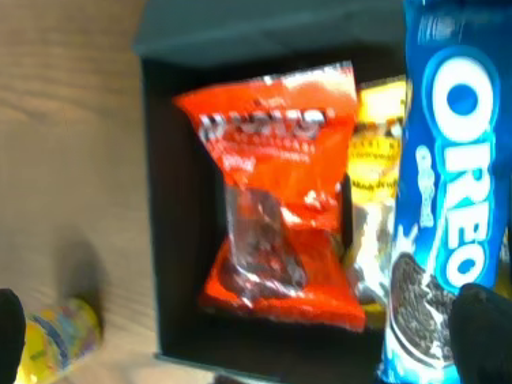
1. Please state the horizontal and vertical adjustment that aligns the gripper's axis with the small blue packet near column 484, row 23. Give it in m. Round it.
To center the small blue packet near column 484, row 23 on the tool axis, the gripper moves 0.09 m right and 0.05 m up.
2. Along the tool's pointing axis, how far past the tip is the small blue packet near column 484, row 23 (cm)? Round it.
About 10 cm.
